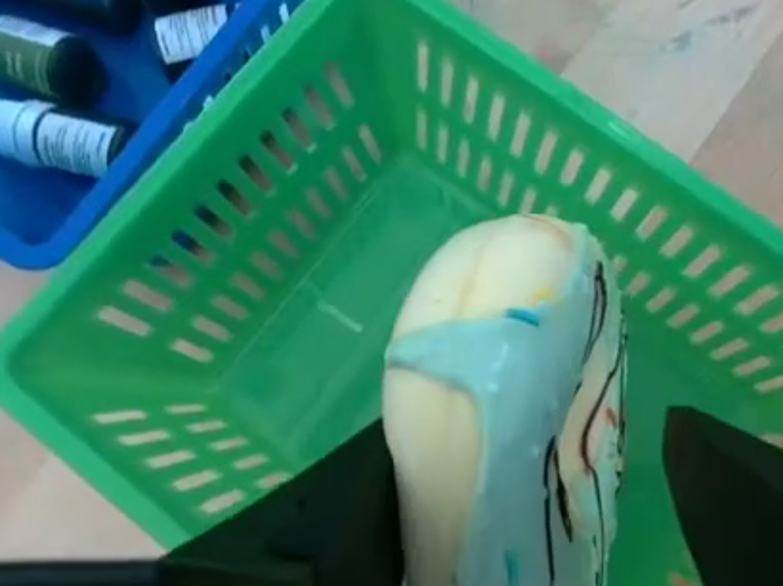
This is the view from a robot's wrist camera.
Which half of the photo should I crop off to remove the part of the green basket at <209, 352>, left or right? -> Left
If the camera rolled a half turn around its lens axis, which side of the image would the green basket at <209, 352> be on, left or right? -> Right
